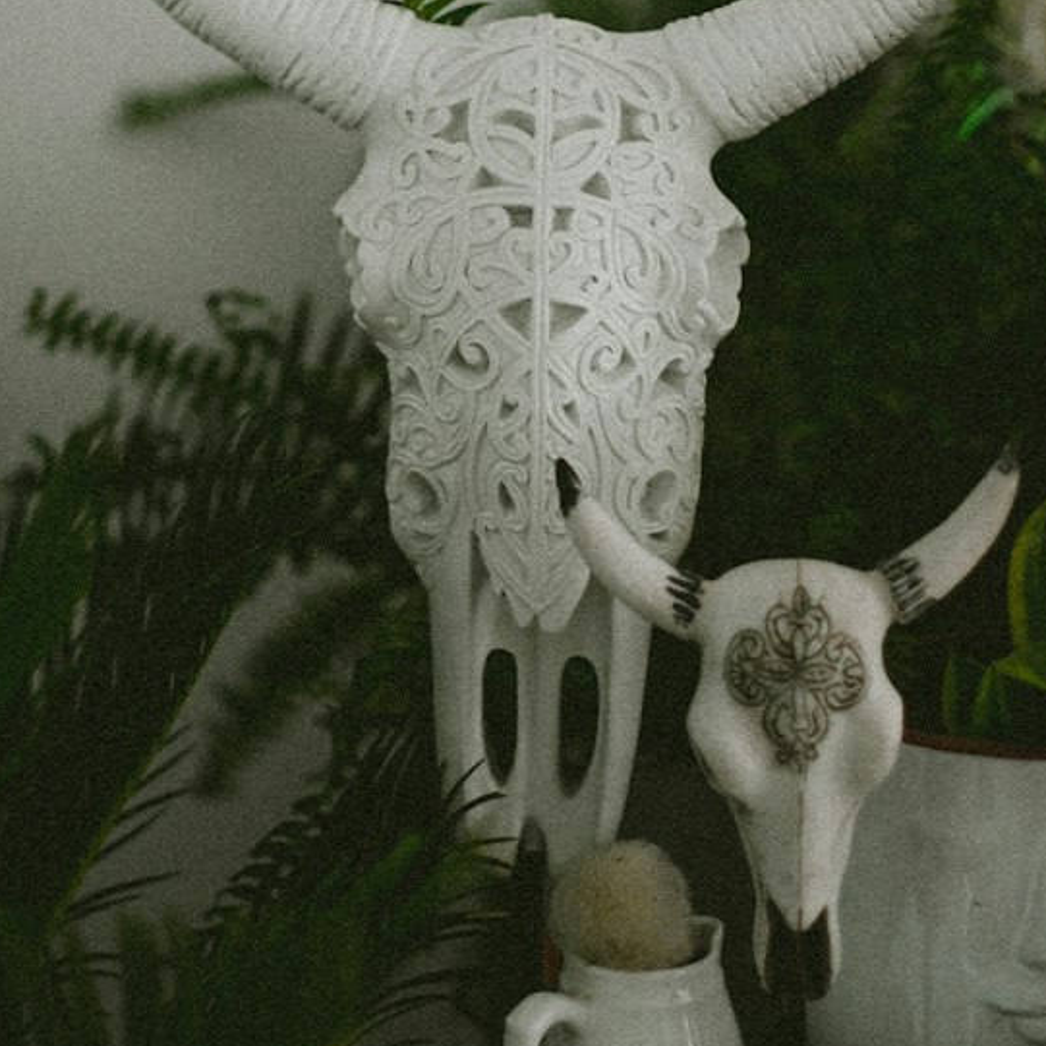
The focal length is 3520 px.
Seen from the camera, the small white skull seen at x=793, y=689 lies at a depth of 1.00 m.
